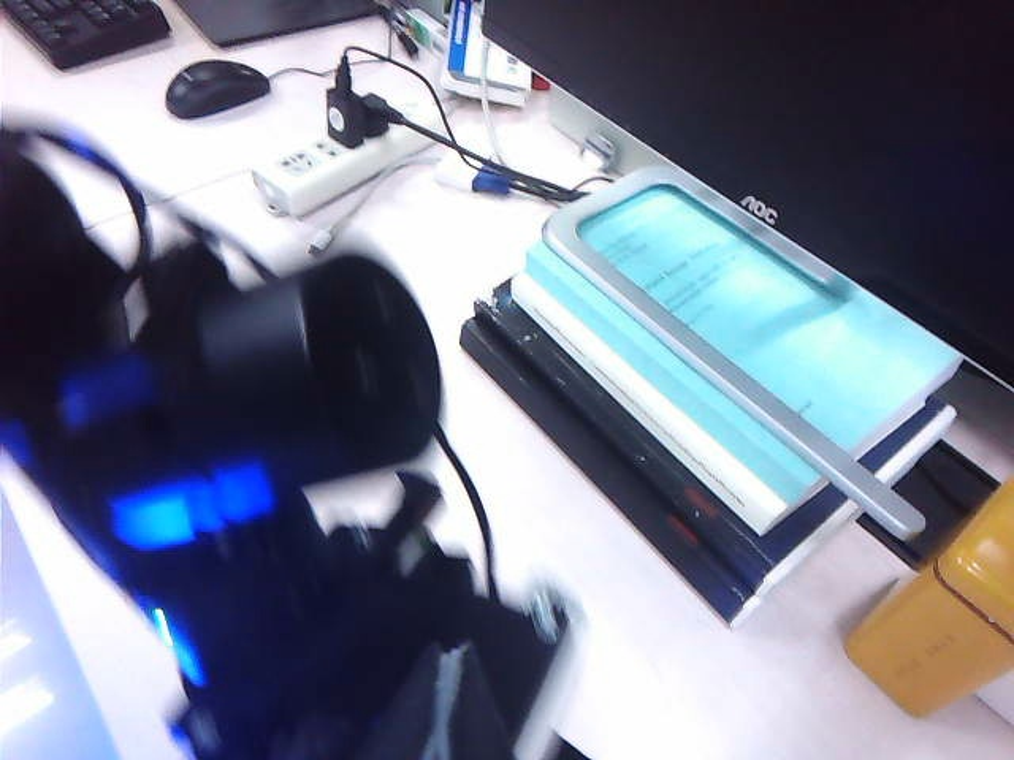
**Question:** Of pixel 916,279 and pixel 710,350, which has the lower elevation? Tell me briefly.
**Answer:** The one that's lower is pixel 710,350.

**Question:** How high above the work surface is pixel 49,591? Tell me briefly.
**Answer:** Measured up from the work surface, pixel 49,591 is at 0 millimetres.

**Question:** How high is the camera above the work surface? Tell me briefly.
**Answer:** The lens's height over the work surface is 444 millimetres.

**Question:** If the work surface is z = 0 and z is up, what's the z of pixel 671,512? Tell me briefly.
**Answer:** Pixel 671,512 is 31 millimetres above the work surface.

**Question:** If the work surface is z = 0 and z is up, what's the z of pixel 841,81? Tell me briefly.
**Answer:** Relative to the work surface, the height of pixel 841,81 is 273 millimetres.

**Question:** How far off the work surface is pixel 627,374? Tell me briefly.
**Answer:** Measured up from the work surface, pixel 627,374 is at 70 millimetres.

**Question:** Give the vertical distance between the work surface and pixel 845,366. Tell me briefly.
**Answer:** Measured up from the work surface, pixel 845,366 is at 101 millimetres.

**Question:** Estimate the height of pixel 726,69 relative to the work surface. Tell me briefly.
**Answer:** Pixel 726,69 is 248 millimetres above the work surface.

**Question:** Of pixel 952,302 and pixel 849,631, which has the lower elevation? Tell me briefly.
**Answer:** The one that's lower is pixel 849,631.

